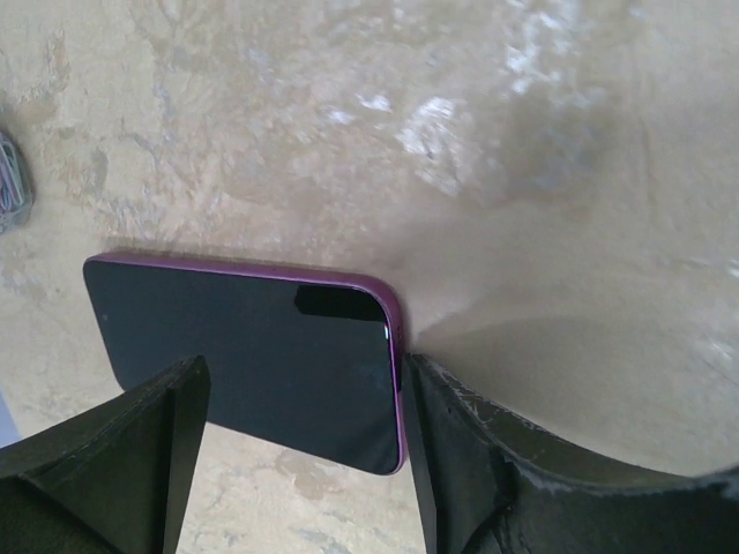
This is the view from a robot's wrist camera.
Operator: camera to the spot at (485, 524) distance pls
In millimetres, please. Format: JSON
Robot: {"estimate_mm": 78}
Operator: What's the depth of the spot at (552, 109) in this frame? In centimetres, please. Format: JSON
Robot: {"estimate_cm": 11.1}
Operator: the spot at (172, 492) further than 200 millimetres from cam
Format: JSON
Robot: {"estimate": false}
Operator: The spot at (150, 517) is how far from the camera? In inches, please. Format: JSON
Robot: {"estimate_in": 3.9}
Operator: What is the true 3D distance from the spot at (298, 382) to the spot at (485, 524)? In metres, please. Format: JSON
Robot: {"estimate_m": 0.102}
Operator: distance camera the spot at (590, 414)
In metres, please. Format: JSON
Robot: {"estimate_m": 0.132}
